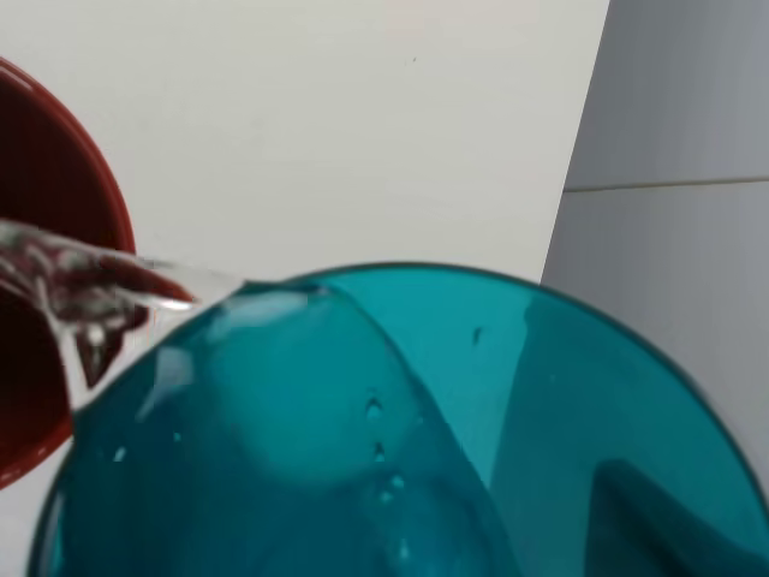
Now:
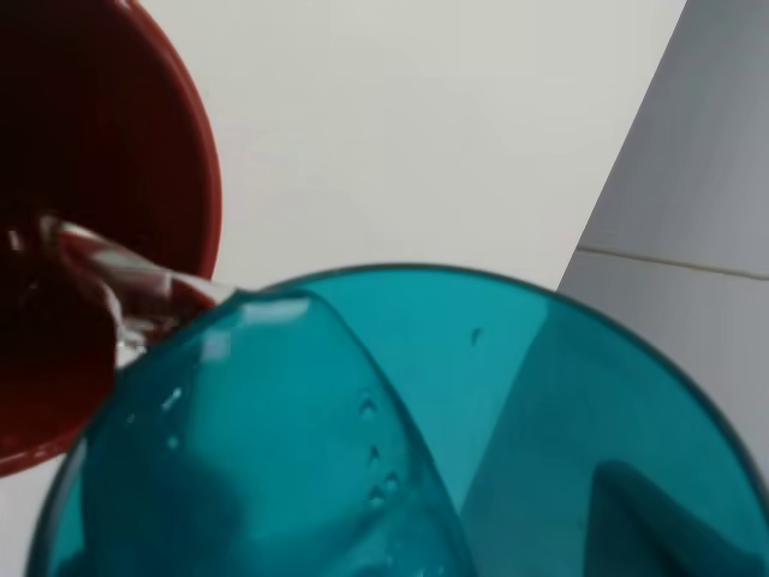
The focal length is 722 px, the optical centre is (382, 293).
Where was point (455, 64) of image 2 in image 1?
[385, 42]
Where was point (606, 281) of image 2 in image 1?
[603, 219]
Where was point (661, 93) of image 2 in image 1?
[622, 20]
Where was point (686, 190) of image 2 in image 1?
[665, 111]
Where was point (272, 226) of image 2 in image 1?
[232, 237]
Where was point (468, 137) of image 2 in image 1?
[415, 110]
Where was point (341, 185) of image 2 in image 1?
[294, 184]
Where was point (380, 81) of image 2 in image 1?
[310, 76]
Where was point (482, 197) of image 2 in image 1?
[445, 164]
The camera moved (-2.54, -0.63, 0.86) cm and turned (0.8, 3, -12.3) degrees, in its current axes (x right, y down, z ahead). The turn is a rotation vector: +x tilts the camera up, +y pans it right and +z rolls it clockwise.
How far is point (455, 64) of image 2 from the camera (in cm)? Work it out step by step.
Same point in image 1: (385, 42)
Lens distortion: small
Without the rotation = (385, 42) rotated by (-0.8, -3, 12.3) degrees = (400, 56)
Shift in x = 400 - 455 = -55 px
Pixels from centre = 400 - 382 = 18 px
Depth = (focal length * move right - pixels from centre * move ahead) / shift = (722 * (-2.54) - 18 * 0.86) / (-55) = (-1833.88 - 15.48) / (-55) = -1849.36 / (-55) = 33.6 cm
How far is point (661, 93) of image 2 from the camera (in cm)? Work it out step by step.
Same point in image 1: (622, 20)
Lens distortion: small
Without the rotation = (622, 20) rotated by (-0.8, -3, 12.3) degrees = (630, 88)
Shift in x = 630 - 661 = -31 px
Pixels from centre = 630 - 382 = 248 px
Depth = (focal length * move right - pixels from centre * move ahead) / shift = (722 * (-2.54) - 248 * 0.86) / (-31) = (-1833.88 - 213.28) / (-31) = -2047.16 / (-31) = 66.0 cm
